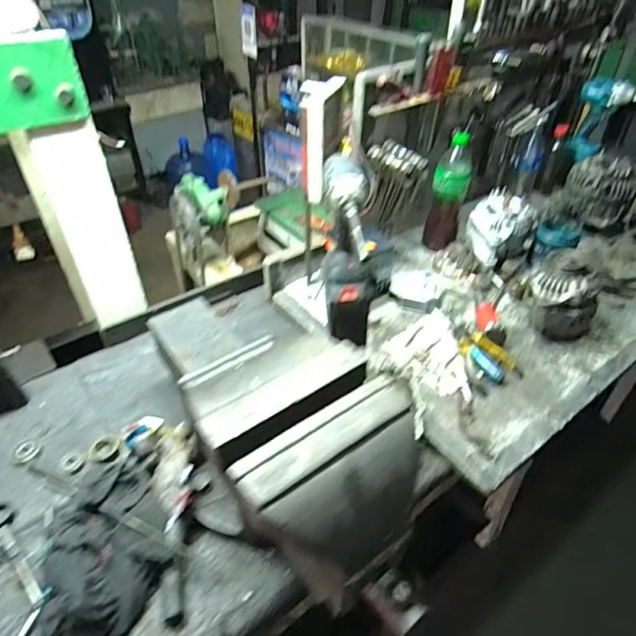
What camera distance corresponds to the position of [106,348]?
95.9 centimetres

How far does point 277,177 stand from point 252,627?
182.0 centimetres

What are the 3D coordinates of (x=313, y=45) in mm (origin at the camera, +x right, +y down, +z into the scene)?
(-17, -933, 1611)

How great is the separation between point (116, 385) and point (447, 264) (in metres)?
0.759

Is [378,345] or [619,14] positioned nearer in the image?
[378,345]

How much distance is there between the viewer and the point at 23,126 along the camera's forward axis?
0.753m

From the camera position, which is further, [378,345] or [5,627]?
[378,345]

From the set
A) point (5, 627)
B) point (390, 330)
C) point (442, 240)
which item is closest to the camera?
point (5, 627)

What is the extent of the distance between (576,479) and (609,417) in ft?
1.082

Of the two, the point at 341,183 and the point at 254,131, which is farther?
the point at 254,131

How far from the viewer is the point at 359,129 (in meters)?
0.936

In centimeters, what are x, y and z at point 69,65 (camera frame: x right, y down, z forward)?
(-39.6, -40.2, 74.9)

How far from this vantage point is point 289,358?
580 mm

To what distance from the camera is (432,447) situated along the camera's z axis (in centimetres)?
76.7

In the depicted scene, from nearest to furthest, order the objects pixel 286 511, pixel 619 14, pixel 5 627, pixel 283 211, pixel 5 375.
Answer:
pixel 286 511, pixel 5 627, pixel 5 375, pixel 283 211, pixel 619 14

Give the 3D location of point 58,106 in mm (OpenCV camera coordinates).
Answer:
(-421, -342, 763)

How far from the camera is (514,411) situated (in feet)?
2.650

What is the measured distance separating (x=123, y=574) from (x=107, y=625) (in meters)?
0.061

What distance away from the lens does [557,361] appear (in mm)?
895

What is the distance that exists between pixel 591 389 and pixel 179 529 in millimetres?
722

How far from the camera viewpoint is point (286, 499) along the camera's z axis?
0.427 meters

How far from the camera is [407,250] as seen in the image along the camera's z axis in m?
1.165

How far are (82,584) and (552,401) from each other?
0.755 meters
